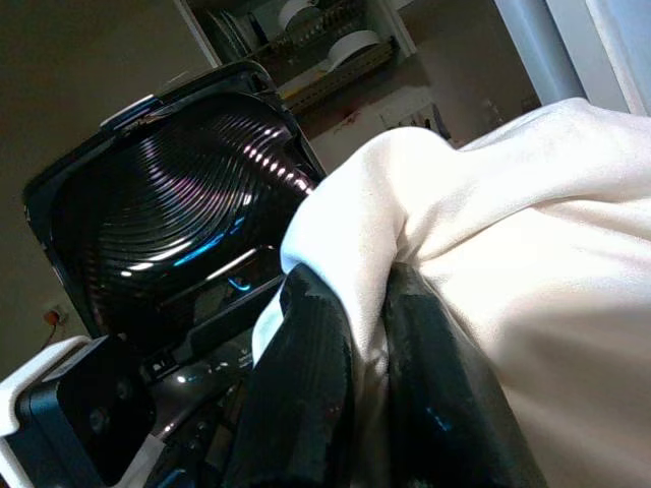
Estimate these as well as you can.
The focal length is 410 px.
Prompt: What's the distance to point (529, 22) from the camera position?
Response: 26.4 centimetres

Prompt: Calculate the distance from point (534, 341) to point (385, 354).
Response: 3.2 centimetres

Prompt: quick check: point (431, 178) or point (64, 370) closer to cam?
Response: point (431, 178)

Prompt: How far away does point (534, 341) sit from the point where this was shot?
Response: 8.2 centimetres

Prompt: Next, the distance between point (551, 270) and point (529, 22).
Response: 24.2 centimetres

